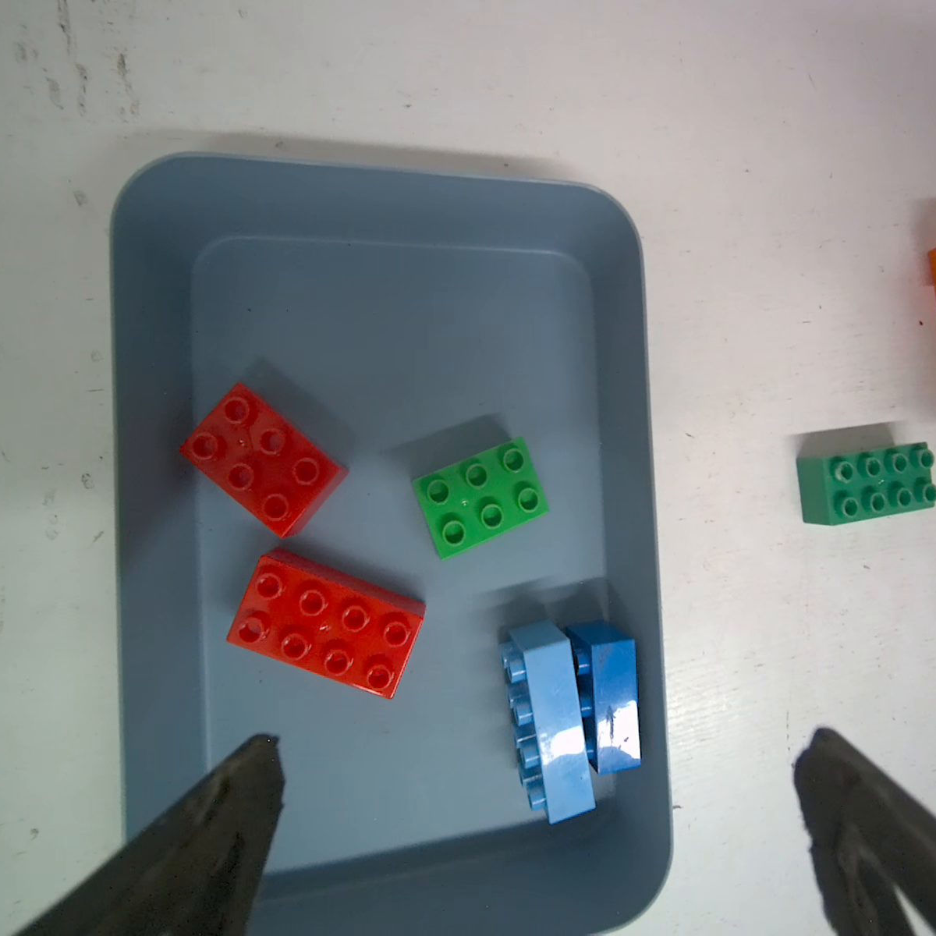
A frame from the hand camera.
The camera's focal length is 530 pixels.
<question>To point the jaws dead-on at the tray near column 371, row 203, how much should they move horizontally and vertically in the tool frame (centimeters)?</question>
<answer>Move 6.8 cm left and 7.9 cm up.</answer>
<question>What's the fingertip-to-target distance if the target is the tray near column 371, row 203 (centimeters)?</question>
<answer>19.4 cm away.</answer>
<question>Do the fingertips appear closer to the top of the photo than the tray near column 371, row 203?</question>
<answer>No.</answer>
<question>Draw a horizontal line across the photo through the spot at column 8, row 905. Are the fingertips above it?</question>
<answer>Yes.</answer>
